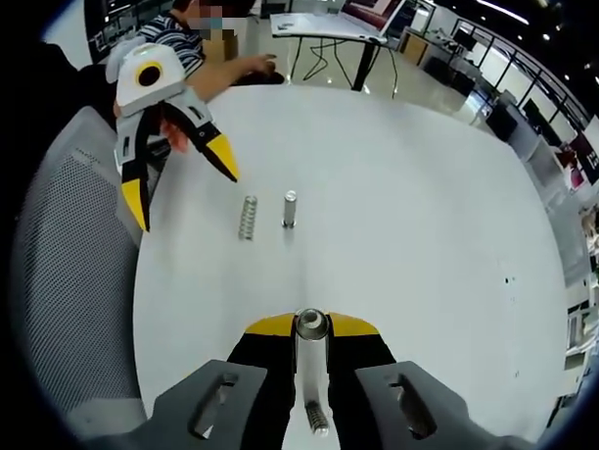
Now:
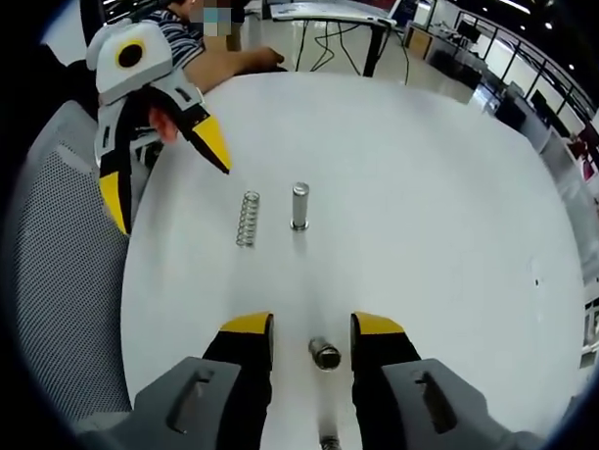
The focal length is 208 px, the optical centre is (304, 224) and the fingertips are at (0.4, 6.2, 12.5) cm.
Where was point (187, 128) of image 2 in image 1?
[201, 143]
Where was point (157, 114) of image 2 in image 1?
[167, 124]
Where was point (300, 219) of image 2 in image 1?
[290, 219]
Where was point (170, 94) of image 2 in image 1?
[184, 111]
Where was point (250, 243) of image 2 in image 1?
[249, 237]
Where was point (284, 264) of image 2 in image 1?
[276, 255]
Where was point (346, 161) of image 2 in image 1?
[331, 171]
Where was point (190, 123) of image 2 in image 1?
[203, 138]
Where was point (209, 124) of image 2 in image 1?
[221, 140]
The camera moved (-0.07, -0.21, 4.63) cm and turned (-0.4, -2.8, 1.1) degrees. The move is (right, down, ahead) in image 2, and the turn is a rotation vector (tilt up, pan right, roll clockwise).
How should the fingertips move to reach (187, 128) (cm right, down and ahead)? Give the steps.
In image 1: (201, 143)
Lens distortion: too large to triangulate
Depth by eye ≈ 14.1 cm
Right of the camera ≈ -9.9 cm
Down from the camera ≈ -8.0 cm
Offset = (right, down, depth) - fingertips = (-9.9, -8.0, 14.1) - (0.4, 6.2, 12.5) = (-10.3, -14.2, 1.6) cm
Is that point where the fingertips would close? no
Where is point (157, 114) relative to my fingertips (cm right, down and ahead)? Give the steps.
In image 1: (167, 124)
Lens distortion: too large to triangulate
Depth by eye ≈ 16.2 cm
Right of the camera ≈ -16.3 cm
Down from the camera ≈ -12.2 cm
Offset = (right, down, depth) - fingertips = (-16.3, -12.2, 16.2) - (0.4, 6.2, 12.5) = (-16.7, -18.4, 3.7) cm
Is that point where the fingertips would close? no
